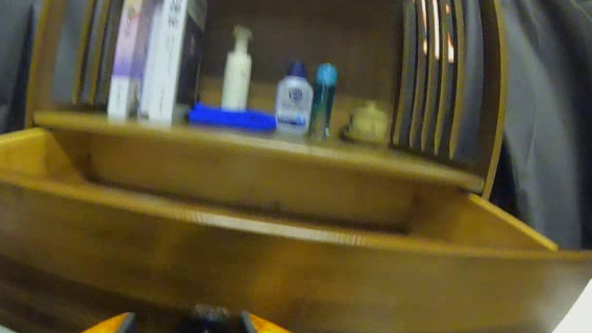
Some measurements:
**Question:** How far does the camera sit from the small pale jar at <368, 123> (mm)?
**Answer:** 593 millimeters.

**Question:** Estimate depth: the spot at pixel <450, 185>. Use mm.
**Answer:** 362 millimeters.

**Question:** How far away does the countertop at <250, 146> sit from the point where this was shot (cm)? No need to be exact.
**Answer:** 33 centimeters.

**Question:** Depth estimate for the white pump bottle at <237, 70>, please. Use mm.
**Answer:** 548 millimeters.

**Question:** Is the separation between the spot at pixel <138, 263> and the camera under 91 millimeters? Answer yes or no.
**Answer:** No.

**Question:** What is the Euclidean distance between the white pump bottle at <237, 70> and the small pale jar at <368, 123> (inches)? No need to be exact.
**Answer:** 10 inches.

